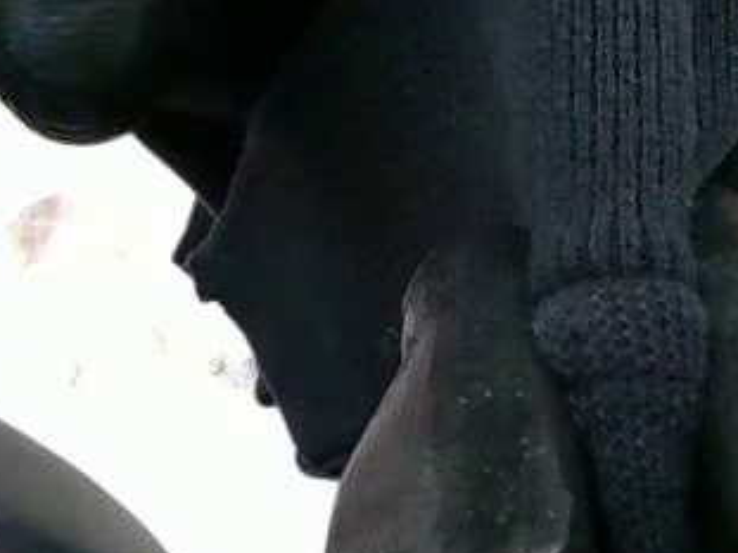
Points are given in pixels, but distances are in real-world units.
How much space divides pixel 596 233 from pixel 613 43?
0.015 meters

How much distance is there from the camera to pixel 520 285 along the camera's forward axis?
7.0 centimetres

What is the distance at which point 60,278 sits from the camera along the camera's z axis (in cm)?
117.2

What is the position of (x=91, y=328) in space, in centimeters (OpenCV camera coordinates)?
(-30.4, 5.9, 111.4)

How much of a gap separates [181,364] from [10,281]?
250mm

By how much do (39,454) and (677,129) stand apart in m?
0.343

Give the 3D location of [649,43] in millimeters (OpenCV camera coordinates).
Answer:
(21, -17, 70)

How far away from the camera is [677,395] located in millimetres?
61

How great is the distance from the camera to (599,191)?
0.221 ft

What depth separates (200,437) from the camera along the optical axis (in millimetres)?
1008

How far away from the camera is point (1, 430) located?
14.03 inches

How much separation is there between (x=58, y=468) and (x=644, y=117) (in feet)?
1.133

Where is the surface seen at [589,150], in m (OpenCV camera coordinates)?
(0.016, -0.009, 0.068)

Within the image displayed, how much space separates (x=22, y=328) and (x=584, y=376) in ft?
3.707

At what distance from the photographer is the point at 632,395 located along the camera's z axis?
61mm

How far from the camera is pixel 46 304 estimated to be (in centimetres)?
114.3

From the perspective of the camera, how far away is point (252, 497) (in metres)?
0.957
